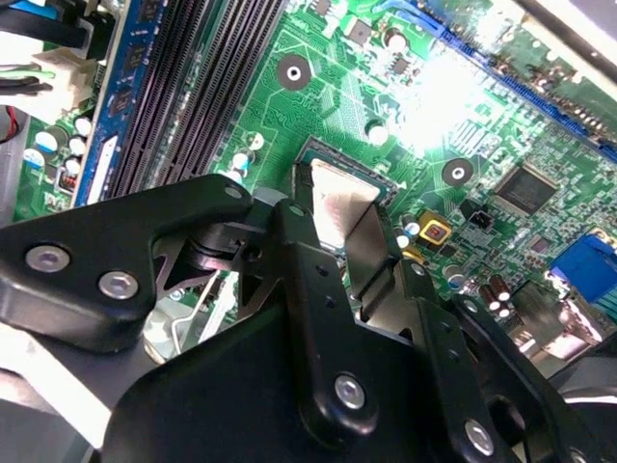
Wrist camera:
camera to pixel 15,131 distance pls It's 15.5 cm away.
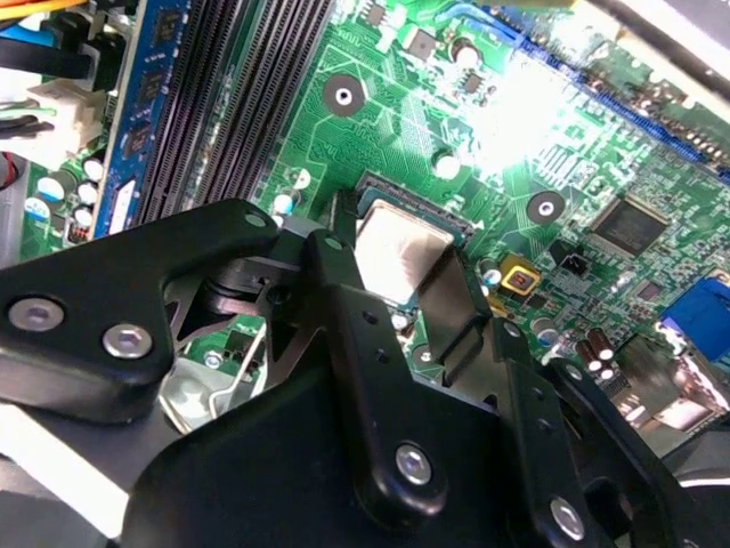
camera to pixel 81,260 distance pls It's 7.3 cm away.
